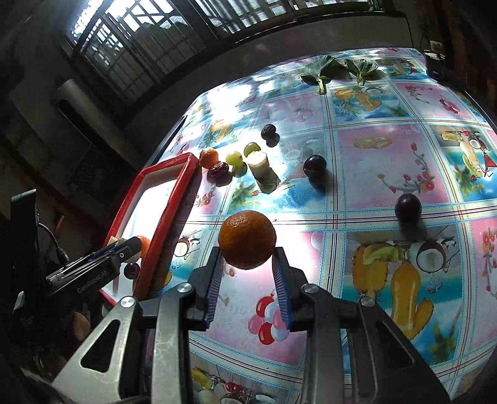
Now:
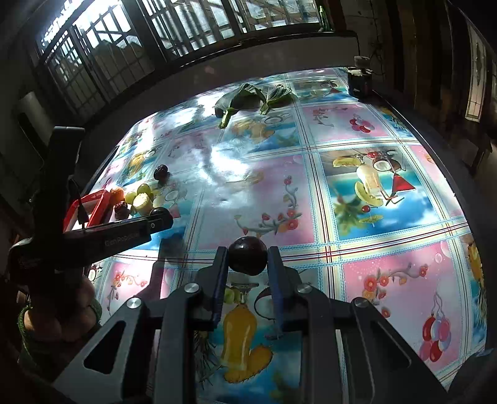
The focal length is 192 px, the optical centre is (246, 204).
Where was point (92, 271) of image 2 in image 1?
[182, 244]
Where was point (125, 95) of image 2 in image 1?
[176, 74]
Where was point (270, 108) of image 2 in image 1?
[365, 80]
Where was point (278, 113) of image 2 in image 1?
[375, 86]
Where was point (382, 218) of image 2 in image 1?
[484, 187]
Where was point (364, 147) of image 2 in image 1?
[458, 125]
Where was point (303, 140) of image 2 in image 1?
[411, 113]
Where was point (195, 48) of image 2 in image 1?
[246, 25]
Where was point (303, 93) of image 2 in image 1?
[387, 70]
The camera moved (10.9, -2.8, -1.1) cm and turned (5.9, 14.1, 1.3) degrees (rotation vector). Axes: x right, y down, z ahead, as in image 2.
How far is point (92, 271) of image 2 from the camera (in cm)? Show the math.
Same point in image 1: (182, 244)
Lens distortion: too large to triangulate
Estimated depth ≈ 22.8 cm
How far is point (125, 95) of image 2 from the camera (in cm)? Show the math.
Same point in image 1: (176, 74)
Lens distortion: too large to triangulate
Estimated depth ≈ 118.8 cm
